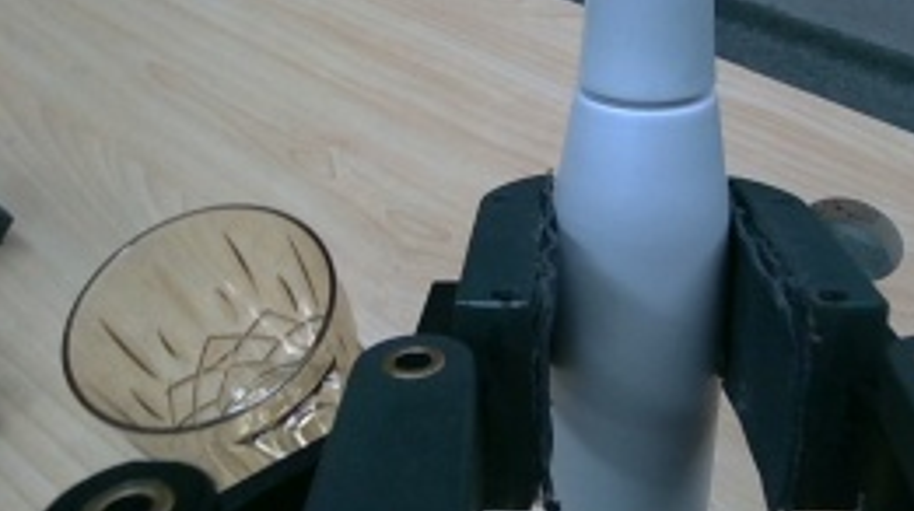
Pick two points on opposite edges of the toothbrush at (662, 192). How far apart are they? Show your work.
True size: about 2.0 cm
Opposite edges: (554, 191), (726, 194)
Apparent size = sqrt((726 - 554)^2 + (194 - 191)^2) = 172 px
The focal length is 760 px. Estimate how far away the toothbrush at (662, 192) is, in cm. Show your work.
Depth = focal length * true size / apparent size = 760 * 2.0 / 172 = 8.8 cm
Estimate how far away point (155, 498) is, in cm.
5.8
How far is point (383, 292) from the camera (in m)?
0.342
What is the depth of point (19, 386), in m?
0.313
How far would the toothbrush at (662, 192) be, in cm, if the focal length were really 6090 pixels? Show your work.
Depth = focal length * true size / apparent size = 6090 * 2.0 / 172 = 70.8 cm
